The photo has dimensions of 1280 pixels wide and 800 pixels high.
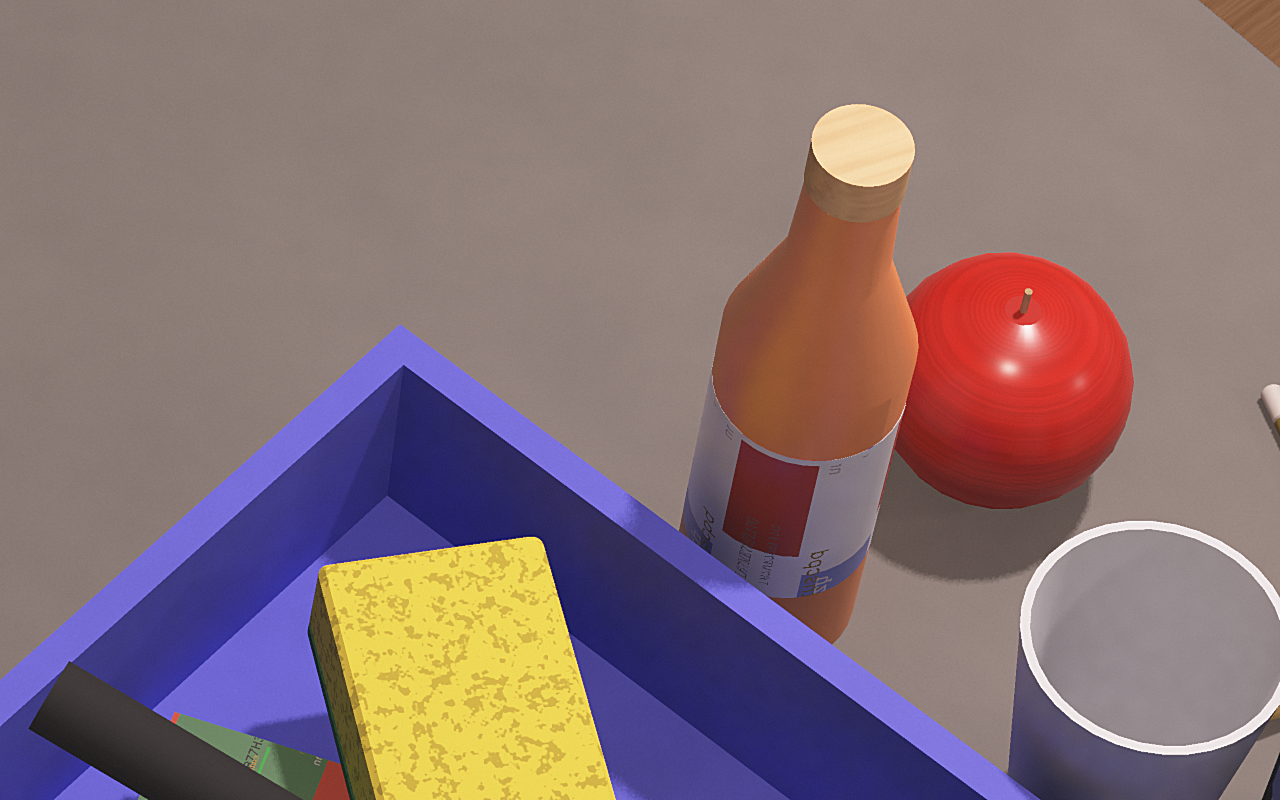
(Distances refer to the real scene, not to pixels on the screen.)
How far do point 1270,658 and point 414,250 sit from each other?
34.0cm

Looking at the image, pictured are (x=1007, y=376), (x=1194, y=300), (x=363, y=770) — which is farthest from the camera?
(x=1194, y=300)

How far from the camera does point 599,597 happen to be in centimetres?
172.7

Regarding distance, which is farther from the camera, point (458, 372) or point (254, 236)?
point (254, 236)

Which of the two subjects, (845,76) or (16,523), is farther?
(845,76)

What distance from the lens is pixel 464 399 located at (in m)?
1.713

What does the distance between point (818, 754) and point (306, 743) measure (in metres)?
0.160

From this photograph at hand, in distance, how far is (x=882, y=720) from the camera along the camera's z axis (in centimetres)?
166.1

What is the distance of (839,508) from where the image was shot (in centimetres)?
169.0

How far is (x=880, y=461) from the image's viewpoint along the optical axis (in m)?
1.684

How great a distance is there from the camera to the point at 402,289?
5.999 feet

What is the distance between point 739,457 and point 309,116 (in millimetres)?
263

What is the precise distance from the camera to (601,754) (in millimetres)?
1646

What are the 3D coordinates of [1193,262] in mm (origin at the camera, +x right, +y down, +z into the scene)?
(187, -47, 1871)

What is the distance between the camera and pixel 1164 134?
1902 millimetres

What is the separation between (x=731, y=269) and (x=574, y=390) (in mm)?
75

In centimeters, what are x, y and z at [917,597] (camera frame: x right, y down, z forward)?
(8.9, 6.4, 177.9)

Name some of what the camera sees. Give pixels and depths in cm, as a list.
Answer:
- bottle [812, 382]: 163.9 cm
